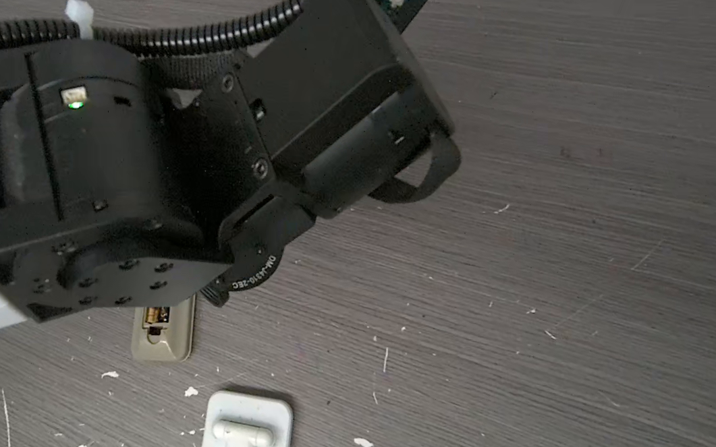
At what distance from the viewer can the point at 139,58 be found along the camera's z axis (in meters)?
0.17

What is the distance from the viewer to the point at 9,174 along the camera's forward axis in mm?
115

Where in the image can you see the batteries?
[158, 313]

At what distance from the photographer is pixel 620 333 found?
34.0cm

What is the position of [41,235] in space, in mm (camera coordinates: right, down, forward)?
(-87, 3, 110)

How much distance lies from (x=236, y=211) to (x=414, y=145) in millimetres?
66

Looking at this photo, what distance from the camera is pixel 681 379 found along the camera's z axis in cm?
33.0

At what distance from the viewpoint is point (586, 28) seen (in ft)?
1.36

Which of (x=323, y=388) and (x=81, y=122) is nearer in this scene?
(x=81, y=122)

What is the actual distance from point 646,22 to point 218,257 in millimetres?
397

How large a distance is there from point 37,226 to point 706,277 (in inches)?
15.39

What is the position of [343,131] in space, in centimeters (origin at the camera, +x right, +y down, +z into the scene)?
(-0.7, -2.9, 15.9)

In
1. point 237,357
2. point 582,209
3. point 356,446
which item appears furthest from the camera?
point 582,209

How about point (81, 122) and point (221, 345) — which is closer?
point (81, 122)

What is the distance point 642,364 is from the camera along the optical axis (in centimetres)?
33.4

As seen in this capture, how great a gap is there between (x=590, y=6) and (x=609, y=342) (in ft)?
0.82

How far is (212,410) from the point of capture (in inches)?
12.57

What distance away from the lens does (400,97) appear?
156 mm
